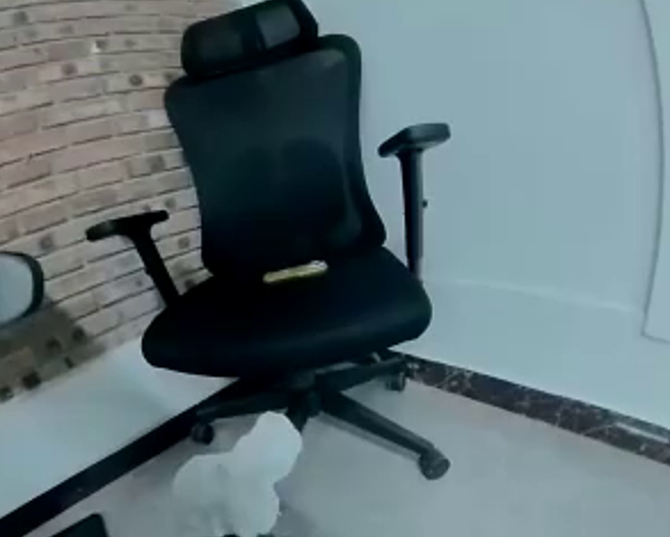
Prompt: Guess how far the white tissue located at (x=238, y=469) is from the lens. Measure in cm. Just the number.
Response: 10.5

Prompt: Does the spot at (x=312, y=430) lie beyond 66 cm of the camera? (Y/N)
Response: Y

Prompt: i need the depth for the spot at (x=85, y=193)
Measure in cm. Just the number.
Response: 73.7

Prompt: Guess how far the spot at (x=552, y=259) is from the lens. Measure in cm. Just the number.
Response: 77.1

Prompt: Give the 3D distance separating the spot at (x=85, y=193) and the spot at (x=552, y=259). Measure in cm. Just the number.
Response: 110.6

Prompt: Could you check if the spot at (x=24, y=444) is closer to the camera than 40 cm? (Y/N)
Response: N

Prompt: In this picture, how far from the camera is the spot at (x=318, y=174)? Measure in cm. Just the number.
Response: 89.7

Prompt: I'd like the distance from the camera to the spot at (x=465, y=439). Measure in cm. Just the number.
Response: 80.7

